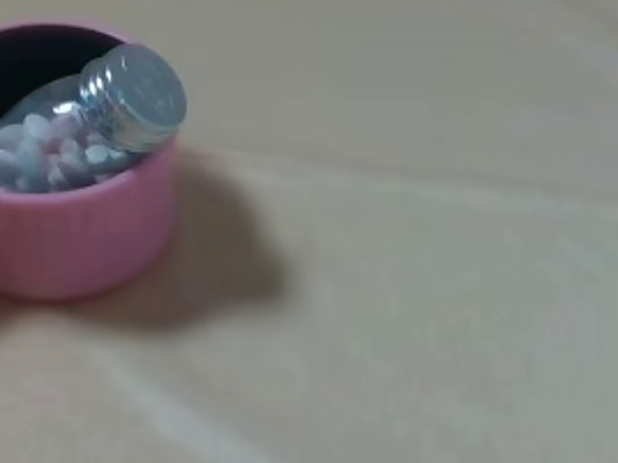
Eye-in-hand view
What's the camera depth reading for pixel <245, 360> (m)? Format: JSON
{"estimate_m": 0.462}
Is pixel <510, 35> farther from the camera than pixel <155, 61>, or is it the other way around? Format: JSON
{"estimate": "pixel <510, 35>"}
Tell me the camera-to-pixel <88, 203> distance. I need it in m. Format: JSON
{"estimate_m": 0.434}
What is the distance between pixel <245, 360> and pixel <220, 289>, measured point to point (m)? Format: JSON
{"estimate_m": 0.033}
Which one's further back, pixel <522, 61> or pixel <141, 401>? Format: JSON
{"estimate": "pixel <522, 61>"}
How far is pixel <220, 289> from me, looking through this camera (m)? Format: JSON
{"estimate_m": 0.483}
